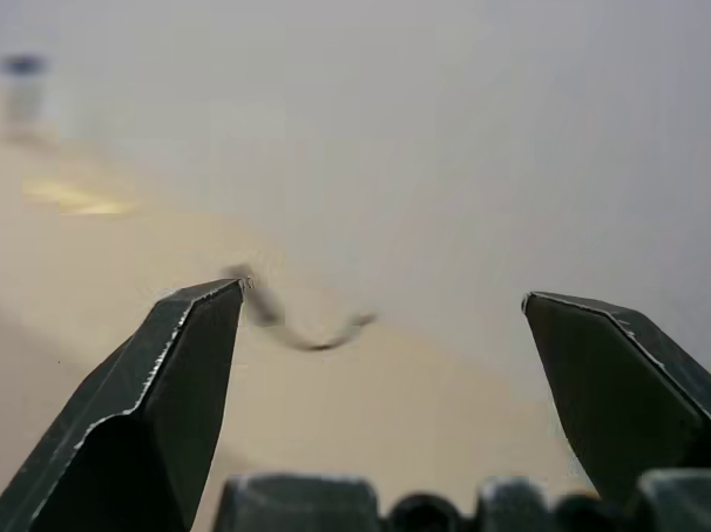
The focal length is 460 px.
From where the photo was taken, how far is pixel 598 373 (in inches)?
3.00

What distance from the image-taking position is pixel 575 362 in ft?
0.275

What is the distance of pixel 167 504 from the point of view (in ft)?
0.210

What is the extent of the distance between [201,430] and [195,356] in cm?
1.3

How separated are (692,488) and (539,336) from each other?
0.162ft

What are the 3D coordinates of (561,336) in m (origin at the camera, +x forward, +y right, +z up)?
(0.089, 0.040, -0.014)

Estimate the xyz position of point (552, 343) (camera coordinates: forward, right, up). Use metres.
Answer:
(0.093, 0.040, -0.016)

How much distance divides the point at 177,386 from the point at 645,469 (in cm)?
6.8

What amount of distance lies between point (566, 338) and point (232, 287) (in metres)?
0.067

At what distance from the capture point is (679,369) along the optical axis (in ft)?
0.212

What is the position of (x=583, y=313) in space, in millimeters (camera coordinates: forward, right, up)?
(82, 41, -8)

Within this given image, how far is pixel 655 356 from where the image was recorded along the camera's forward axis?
6.7 centimetres

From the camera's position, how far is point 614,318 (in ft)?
0.245

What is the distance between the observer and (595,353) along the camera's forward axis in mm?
78

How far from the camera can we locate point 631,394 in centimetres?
6.9

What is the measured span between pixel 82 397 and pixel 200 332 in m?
0.019

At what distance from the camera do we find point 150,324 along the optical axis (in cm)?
7.1
